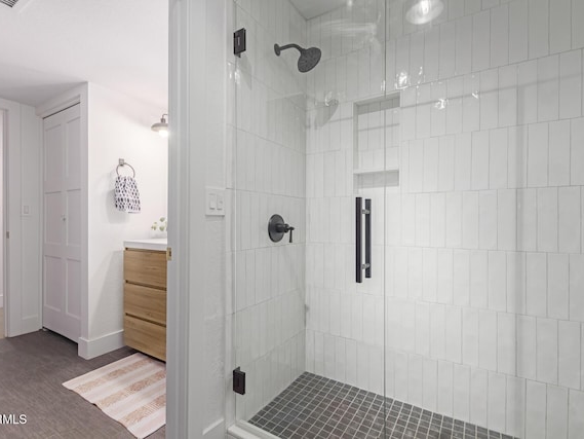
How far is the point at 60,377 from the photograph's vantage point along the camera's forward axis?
207 cm

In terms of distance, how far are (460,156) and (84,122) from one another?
2748mm

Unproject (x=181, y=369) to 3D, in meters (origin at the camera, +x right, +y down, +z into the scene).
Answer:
(-0.46, 0.62, 1.24)

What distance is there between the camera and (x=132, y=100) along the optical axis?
2786 mm

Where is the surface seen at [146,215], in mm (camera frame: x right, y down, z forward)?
(-1430, -40, 2912)

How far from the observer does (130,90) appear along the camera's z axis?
2642 mm

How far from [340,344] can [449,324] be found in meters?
0.54

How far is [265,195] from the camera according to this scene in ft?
4.94

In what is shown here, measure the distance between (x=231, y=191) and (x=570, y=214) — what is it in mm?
1432

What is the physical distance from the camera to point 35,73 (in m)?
2.29

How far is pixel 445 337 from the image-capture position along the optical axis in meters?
1.50

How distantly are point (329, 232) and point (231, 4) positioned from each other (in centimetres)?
119

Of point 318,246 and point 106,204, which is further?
point 106,204

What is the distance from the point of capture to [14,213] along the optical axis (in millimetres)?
2823

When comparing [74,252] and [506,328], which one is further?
[74,252]

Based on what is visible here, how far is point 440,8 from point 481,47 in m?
0.27

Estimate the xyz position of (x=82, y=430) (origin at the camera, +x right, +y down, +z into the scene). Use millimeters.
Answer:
(-1102, 1105, 1552)

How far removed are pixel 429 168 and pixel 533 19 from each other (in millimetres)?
718

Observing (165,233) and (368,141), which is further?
(165,233)

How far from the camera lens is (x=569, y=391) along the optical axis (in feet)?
4.14

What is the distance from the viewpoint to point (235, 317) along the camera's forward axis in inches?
57.4
